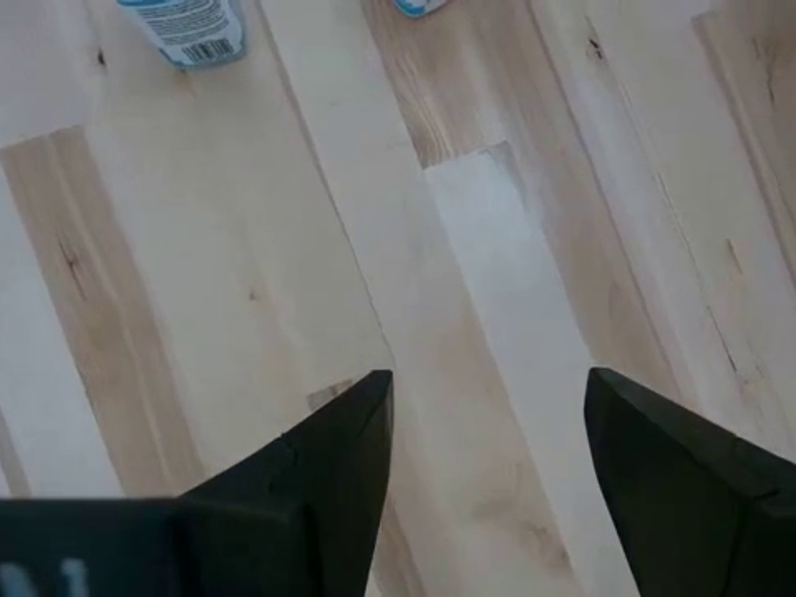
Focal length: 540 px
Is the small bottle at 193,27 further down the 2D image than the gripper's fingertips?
no

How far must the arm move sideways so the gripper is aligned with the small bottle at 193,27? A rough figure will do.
4 inches left

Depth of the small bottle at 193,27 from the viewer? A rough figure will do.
~8 inches

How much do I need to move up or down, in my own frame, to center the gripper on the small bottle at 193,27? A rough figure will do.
3 inches up

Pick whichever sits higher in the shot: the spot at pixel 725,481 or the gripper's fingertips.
the gripper's fingertips

